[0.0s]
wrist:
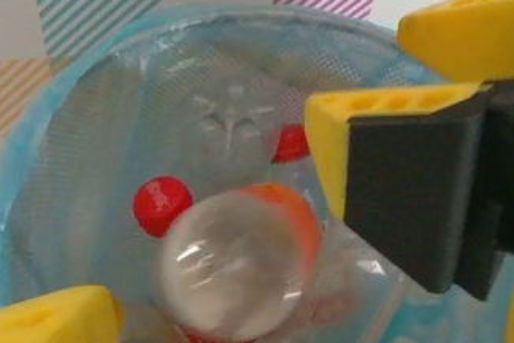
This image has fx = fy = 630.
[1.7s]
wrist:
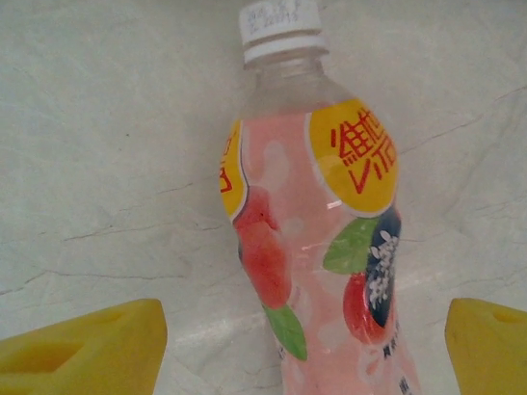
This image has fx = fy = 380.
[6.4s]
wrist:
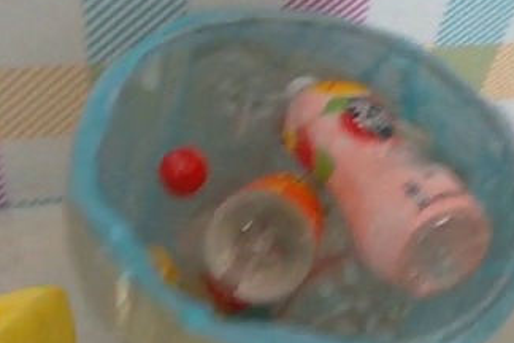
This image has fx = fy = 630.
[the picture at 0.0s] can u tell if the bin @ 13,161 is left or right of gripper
left
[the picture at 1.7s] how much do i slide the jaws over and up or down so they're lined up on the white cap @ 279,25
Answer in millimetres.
8 millimeters left and 62 millimeters up
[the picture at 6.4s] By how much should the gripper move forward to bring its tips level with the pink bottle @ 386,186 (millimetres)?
200 millimeters
